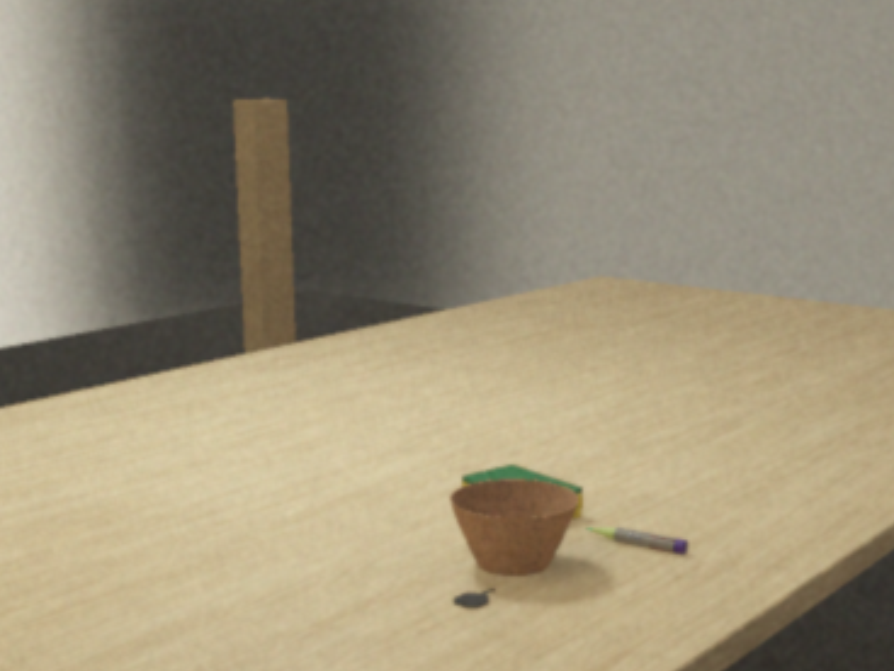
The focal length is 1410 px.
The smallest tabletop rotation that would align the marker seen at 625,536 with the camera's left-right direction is 33°.
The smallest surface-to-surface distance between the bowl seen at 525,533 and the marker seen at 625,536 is 0.063 m.
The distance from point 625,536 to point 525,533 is 0.144 m.
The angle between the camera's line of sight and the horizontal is 11°.
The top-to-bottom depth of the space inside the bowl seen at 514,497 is 0.058 m.
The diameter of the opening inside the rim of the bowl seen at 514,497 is 0.113 m.
